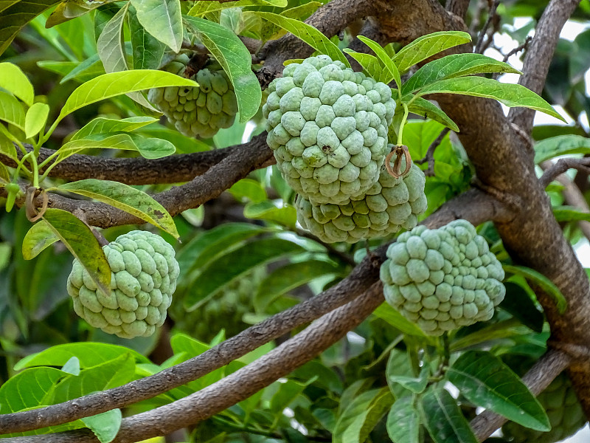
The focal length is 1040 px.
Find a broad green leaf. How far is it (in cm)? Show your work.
Position in the image: (490, 91)
Endpoints: (421, 88), (564, 119)
Span in pixels = sqrt((564 - 421)**2 + (119 - 88)**2) = 146 px
True span ~ 9.0 cm
Depth = focal length * true span / span in pixels = 1040 * 9.0 / 146 = 64.1 cm
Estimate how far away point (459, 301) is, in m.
0.78
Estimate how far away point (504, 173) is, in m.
0.85
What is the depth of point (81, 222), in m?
0.61
